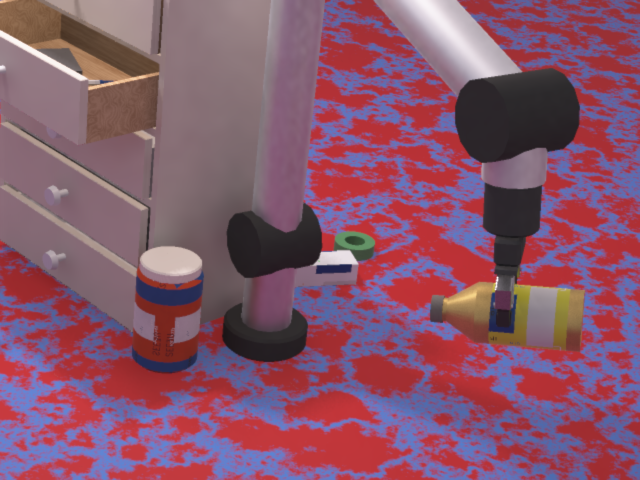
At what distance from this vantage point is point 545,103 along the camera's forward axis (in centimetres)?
161.7

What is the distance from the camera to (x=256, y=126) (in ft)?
6.969

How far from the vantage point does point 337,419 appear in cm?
202.5

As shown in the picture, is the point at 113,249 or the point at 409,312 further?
the point at 409,312

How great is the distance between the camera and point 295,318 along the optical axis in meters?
2.177

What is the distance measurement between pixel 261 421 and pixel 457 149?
1.004m

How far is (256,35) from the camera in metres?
2.056

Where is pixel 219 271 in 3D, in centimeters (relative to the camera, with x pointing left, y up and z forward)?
(13.9, -4.4, 218.8)

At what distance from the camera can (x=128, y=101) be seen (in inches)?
77.65

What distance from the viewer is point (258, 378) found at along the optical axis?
209.4 cm

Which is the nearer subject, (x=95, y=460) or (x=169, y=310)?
(x=95, y=460)

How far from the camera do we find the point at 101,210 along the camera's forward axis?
2127 millimetres

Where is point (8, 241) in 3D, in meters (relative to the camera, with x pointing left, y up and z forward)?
(0.458, -0.002, 2.327)

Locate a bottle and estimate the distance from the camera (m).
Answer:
(529,319), 1.689 m

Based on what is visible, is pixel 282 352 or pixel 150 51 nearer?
pixel 150 51

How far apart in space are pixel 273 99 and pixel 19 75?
323 mm

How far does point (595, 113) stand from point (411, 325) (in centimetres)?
100.4

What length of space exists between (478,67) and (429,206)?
98.8cm
